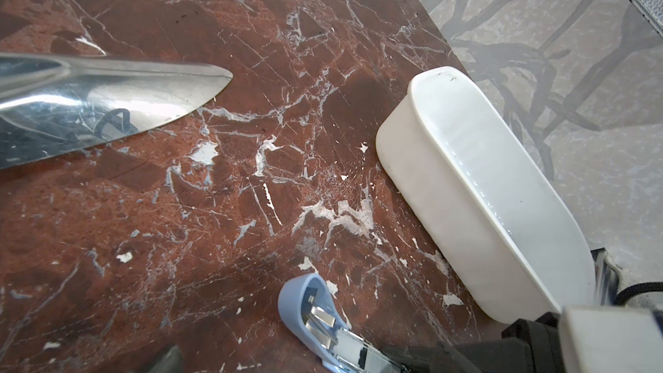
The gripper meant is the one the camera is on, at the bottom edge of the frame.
**Estimate how far the shiny metal trowel at pixel <26, 107> sits to the left or right of the gripper tips.**
It comes to 13.0 cm to the left.

**fingertips to the shiny metal trowel at pixel <26, 107>, forward component along the approach axis only?**
About 7.3 cm, forward only.

**how about the shiny metal trowel at pixel <26, 107>, up or down from the tool axis in the gripper cam?**
Camera frame says up.

